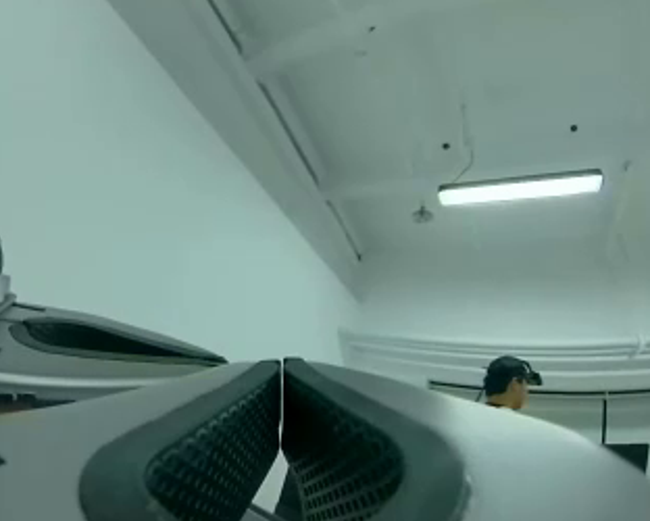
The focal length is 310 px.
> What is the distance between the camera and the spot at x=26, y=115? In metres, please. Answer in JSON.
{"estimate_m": 0.865}
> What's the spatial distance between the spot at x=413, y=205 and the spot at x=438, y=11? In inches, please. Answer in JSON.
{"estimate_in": 72.4}
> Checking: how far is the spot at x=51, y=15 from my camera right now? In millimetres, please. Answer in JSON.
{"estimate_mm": 881}
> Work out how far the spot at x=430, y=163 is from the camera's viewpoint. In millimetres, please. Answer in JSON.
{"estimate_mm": 2720}
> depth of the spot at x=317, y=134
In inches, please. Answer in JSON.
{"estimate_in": 109.5}
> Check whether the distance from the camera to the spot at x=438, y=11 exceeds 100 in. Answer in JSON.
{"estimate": false}
